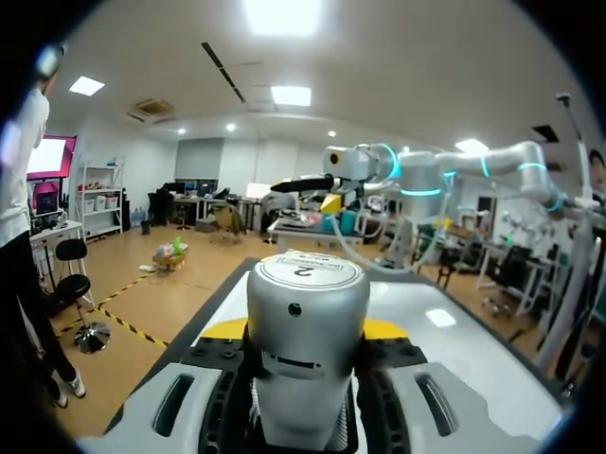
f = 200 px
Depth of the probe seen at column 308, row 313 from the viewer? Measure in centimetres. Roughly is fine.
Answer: about 6 centimetres
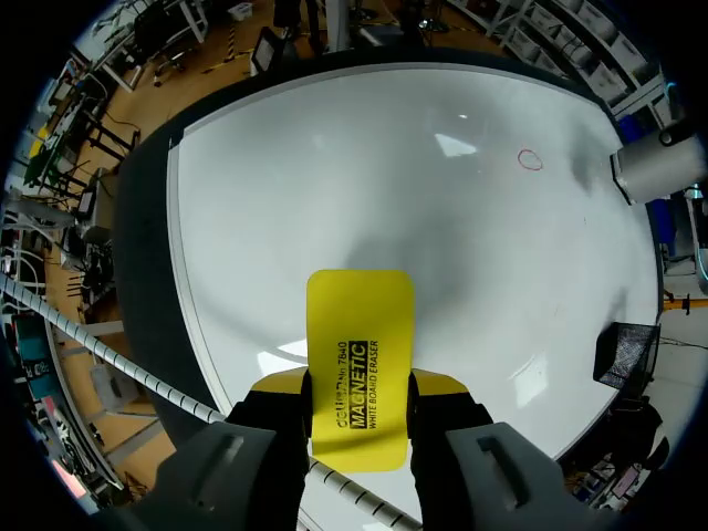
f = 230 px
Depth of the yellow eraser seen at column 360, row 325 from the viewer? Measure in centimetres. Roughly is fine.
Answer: about 9 centimetres
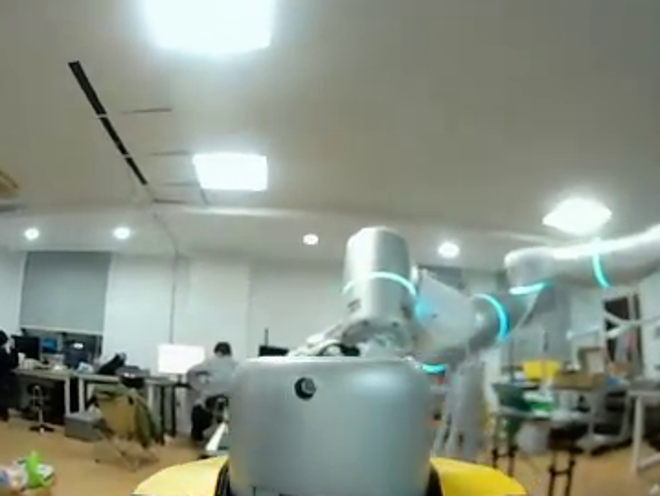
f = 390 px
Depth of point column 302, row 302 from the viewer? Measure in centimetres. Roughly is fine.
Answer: about 485 centimetres
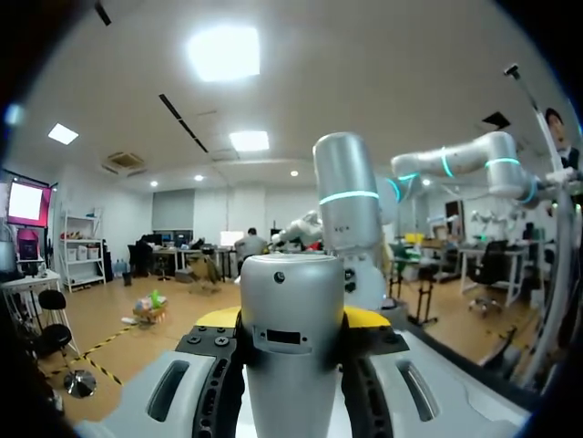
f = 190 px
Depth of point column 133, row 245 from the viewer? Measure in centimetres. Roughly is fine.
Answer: about 377 centimetres
